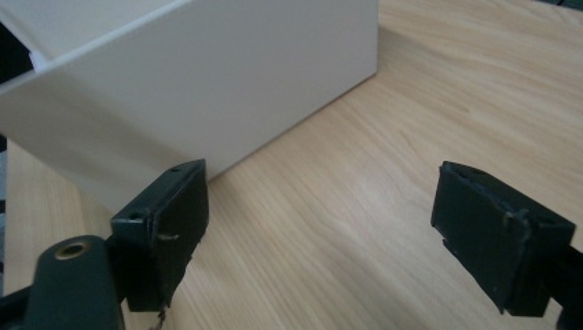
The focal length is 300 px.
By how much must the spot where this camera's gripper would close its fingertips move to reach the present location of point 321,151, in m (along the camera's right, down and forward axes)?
(0.018, -0.018, 0.156)

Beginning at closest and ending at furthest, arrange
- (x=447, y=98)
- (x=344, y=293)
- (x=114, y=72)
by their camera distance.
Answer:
(x=114, y=72)
(x=344, y=293)
(x=447, y=98)

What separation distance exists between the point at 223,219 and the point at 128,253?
7.23 inches

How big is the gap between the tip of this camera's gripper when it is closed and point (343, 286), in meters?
0.115

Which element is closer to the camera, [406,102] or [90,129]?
[90,129]

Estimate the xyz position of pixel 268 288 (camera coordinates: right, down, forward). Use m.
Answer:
(-0.015, 0.085, 0.206)

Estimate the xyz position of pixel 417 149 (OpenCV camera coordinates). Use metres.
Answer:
(0.106, -0.013, 0.250)

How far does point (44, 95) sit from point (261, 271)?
0.168m

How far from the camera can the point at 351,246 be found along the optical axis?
0.212m

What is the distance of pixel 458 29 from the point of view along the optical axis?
13.21 inches

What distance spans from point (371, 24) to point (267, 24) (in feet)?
0.359

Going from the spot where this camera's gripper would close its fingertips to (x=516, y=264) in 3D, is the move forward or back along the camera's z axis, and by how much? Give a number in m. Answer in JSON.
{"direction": "back", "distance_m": 0.048}

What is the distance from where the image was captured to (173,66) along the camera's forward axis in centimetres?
19.1

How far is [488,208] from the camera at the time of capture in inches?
2.82

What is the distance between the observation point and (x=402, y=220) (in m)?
0.216

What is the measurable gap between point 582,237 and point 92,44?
0.311 m

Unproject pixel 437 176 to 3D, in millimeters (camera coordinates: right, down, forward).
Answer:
(116, 10, 235)

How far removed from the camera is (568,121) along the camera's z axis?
9.33 inches

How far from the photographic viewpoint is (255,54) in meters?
0.219

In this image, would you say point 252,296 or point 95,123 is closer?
point 95,123

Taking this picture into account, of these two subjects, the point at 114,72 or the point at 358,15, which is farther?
the point at 358,15

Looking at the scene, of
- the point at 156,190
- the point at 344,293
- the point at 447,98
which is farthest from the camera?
the point at 447,98

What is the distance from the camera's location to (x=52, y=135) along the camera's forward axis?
0.173 meters

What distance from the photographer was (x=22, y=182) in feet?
1.050

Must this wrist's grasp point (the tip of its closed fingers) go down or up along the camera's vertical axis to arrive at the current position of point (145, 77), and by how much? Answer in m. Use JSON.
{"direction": "up", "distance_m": 0.060}

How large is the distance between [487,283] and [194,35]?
0.192 m

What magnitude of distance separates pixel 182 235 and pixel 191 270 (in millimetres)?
165
